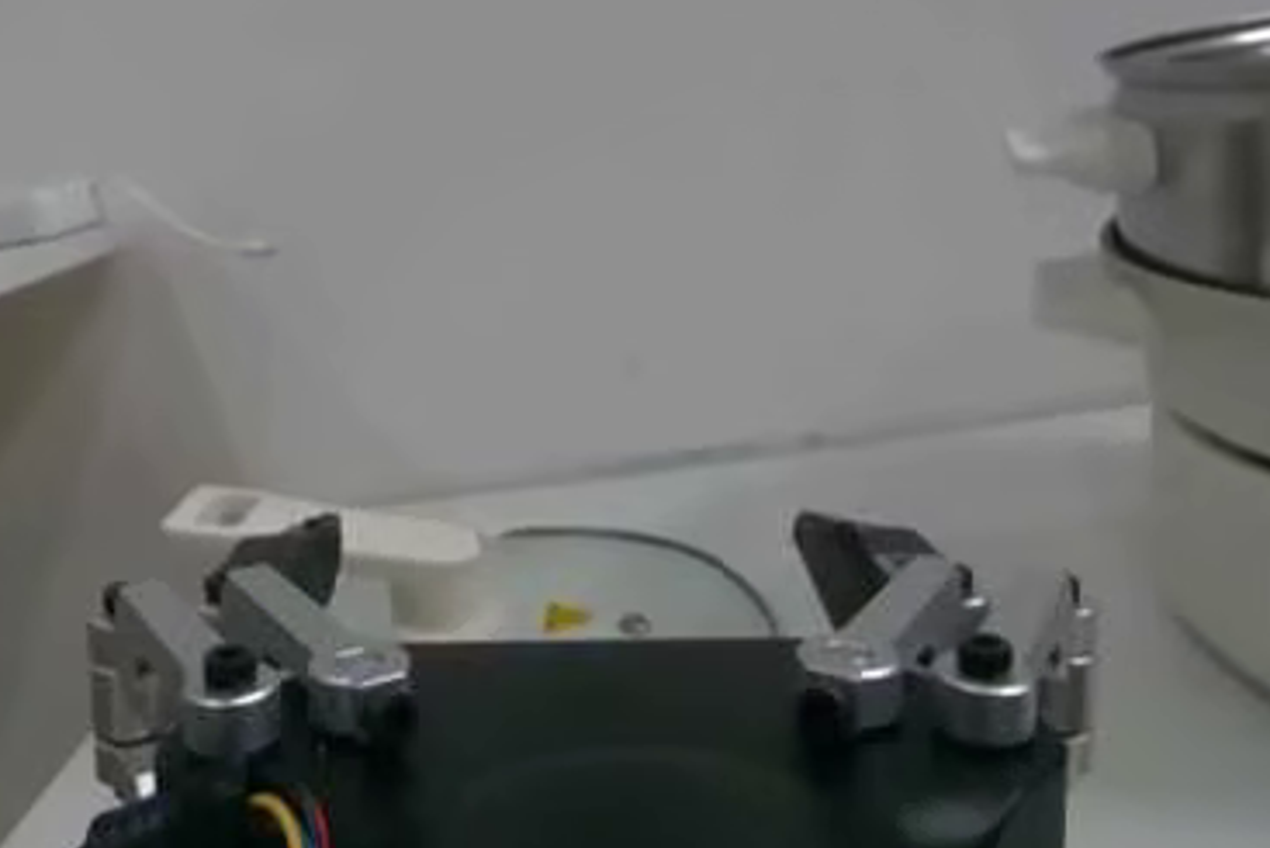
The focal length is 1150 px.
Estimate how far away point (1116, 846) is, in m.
0.343
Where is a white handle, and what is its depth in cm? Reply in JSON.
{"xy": [1098, 147], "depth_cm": 41.0}
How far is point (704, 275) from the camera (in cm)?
70.5
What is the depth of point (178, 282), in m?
0.736
